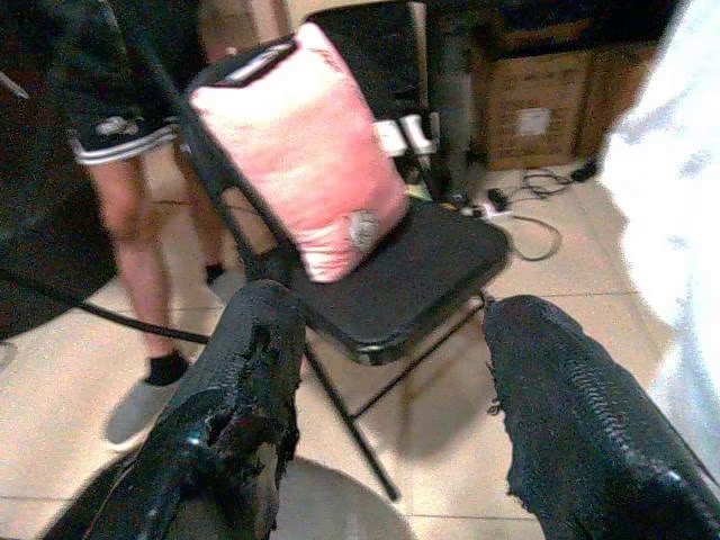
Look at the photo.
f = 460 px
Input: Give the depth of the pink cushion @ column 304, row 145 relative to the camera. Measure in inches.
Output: The depth of the pink cushion @ column 304, row 145 is 27.4 in.
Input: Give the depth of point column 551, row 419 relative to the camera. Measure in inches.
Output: The depth of point column 551, row 419 is 2.7 in.
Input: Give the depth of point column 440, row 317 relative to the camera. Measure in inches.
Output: The depth of point column 440, row 317 is 29.1 in.
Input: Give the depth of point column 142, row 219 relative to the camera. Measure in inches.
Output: The depth of point column 142, row 219 is 41.1 in.
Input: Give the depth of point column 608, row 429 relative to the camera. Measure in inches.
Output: The depth of point column 608, row 429 is 2.4 in.
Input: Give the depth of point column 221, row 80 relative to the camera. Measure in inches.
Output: The depth of point column 221, row 80 is 27.8 in.
